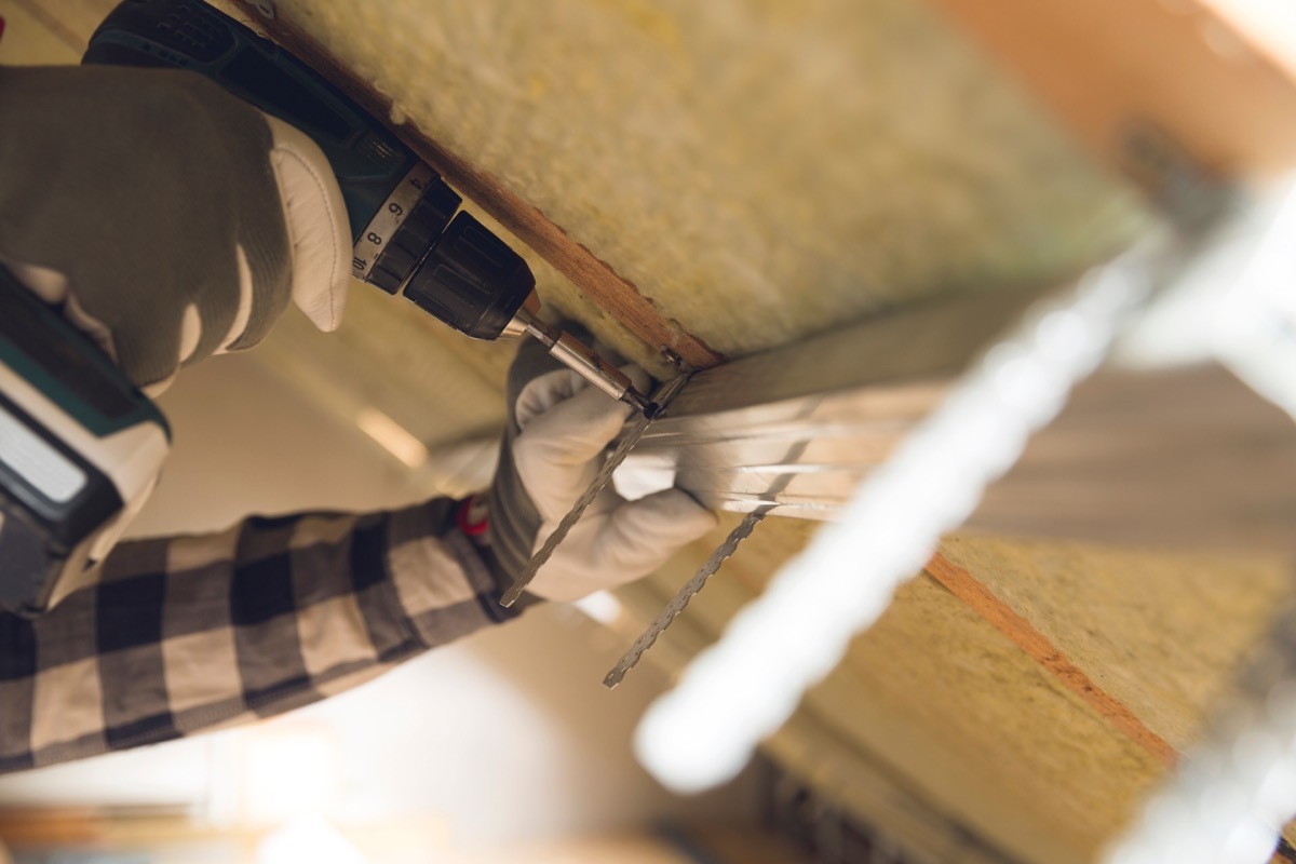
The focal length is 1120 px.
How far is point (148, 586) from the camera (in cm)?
59.0
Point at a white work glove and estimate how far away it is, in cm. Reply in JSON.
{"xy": [565, 473], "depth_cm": 51.2}
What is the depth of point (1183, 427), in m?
0.260
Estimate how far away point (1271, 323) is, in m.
0.258
